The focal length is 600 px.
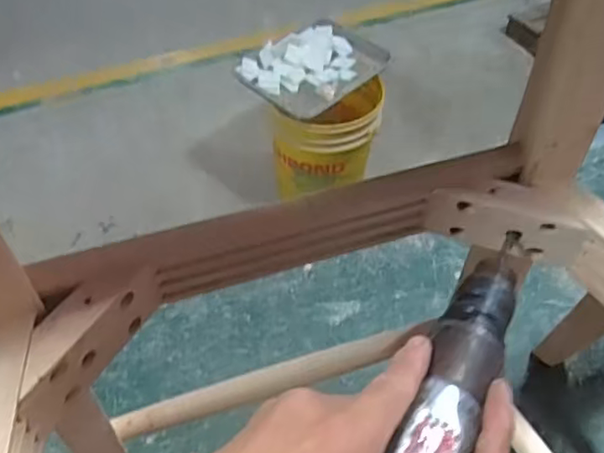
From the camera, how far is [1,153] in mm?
1962

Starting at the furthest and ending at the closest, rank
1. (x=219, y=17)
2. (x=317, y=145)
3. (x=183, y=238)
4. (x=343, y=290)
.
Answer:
(x=219, y=17)
(x=317, y=145)
(x=343, y=290)
(x=183, y=238)

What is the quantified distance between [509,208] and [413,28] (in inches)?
91.32

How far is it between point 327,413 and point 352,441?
1.5 cm

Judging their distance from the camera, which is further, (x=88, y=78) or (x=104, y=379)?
(x=88, y=78)

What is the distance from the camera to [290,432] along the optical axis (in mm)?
237

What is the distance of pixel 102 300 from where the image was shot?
1.033 ft

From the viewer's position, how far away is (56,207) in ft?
6.594

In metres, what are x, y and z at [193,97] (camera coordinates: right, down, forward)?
(-0.389, -0.461, 2.158)

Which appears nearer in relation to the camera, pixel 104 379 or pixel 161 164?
pixel 104 379

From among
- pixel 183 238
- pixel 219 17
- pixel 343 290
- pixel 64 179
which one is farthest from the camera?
pixel 219 17

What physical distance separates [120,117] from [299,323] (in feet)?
5.115

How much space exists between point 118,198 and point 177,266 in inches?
72.82

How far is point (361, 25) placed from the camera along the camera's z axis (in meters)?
2.534

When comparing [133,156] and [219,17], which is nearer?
[133,156]

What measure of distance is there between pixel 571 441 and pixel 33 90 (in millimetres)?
1981

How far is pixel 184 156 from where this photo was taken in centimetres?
214.2

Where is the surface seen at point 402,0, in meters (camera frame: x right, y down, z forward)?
(0.410, -0.924, 2.464)

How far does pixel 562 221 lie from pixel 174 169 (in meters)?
1.894

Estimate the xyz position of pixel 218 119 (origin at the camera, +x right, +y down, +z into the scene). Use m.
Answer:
(-0.298, -0.382, 2.150)

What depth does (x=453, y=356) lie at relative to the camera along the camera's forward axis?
294 mm

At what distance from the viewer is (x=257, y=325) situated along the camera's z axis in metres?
0.777

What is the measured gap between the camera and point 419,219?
387 mm
